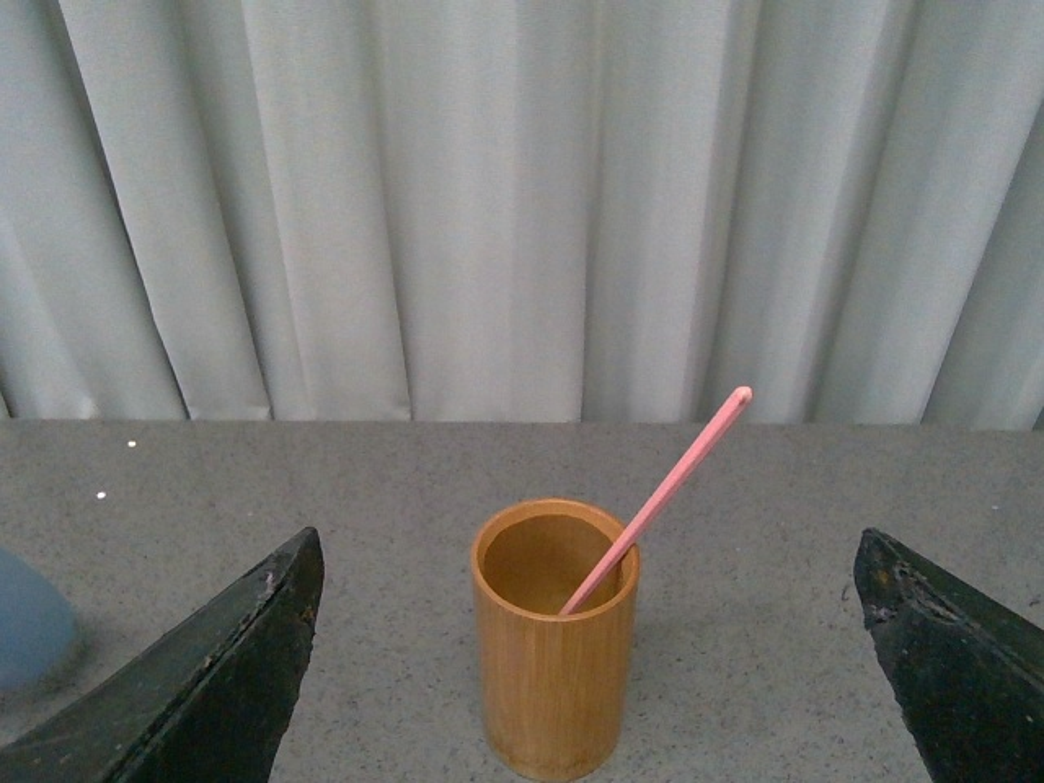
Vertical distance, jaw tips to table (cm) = 28.0
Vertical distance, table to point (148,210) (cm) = 21.4
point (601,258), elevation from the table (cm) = 15.3
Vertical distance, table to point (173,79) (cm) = 30.8
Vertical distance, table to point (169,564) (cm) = 0.0
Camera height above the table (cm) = 35.1
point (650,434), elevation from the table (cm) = 0.0
